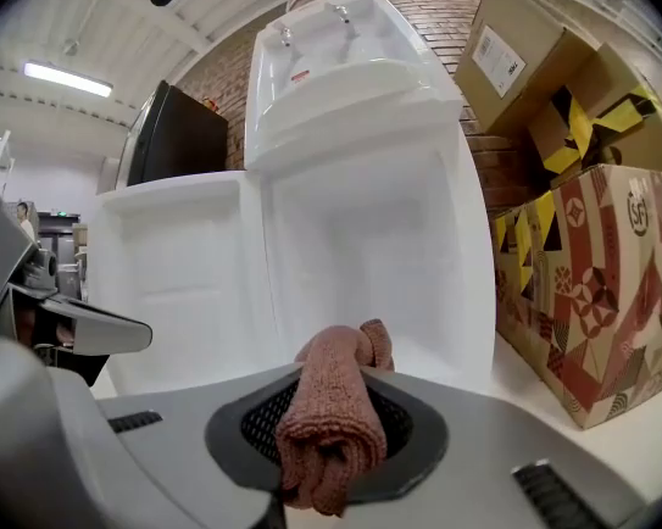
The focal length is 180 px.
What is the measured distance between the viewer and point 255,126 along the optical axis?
22.8 centimetres

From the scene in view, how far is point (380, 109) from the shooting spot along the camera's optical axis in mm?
168

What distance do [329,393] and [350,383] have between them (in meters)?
0.010

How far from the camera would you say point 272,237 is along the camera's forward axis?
258 millimetres

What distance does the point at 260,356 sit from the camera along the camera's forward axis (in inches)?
9.76

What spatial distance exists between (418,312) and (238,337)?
1.109 feet

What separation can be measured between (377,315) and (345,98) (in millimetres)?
379

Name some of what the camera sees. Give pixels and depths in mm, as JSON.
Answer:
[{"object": "cloth", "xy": [327, 417], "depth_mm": 49}]

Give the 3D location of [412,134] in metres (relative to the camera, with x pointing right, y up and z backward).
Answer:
(0.102, 0.163, -0.192)

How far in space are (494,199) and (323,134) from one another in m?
0.553

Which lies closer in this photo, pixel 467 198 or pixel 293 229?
pixel 467 198

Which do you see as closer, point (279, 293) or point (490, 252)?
point (490, 252)

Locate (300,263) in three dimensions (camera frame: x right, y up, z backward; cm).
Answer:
(-4.9, 0.1, -29.4)

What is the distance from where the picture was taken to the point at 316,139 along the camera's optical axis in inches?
8.25

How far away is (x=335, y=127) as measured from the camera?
194mm

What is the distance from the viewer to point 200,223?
257 millimetres

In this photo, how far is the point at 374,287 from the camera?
385 millimetres

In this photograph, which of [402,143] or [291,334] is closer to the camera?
[402,143]
